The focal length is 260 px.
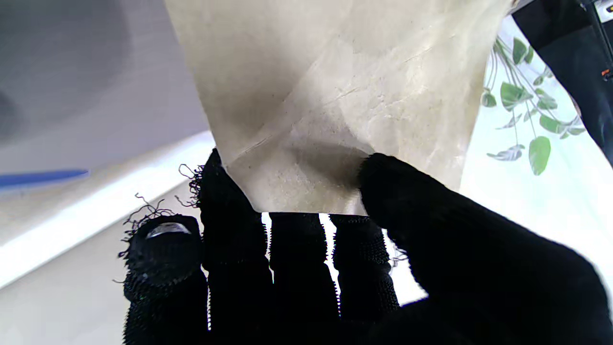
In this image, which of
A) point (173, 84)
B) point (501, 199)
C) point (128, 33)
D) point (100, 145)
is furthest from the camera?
point (501, 199)

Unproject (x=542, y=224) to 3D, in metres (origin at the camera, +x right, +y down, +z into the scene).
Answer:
(0.588, 0.128, 0.631)

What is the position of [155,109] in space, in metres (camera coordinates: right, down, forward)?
(-0.152, -0.065, 0.269)

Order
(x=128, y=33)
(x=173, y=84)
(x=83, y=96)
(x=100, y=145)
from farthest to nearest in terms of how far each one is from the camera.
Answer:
(x=100, y=145) > (x=173, y=84) > (x=83, y=96) > (x=128, y=33)

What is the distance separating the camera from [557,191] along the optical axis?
67.3 cm

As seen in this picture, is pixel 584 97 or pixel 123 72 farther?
pixel 584 97

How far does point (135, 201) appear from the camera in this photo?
1.346 ft

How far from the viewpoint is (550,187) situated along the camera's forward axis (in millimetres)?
670

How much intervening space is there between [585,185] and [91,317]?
3.783ft

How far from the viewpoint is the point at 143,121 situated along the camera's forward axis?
286mm

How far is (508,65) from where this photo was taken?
28.52 inches

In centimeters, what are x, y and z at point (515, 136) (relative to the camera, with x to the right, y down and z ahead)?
(55.5, -9.4, 67.6)

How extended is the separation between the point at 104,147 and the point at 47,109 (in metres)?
0.124

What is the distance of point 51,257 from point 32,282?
43 millimetres

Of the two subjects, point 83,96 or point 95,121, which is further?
point 95,121

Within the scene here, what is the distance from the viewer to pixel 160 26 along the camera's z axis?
0.163m

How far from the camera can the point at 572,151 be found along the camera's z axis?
72.4cm

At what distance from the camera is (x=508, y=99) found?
27.54 inches

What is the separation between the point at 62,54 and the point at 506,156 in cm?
82.0

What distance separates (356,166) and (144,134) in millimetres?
307

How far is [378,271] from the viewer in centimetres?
10.8

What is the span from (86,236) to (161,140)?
19.9 cm

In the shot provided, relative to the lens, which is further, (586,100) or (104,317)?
(586,100)
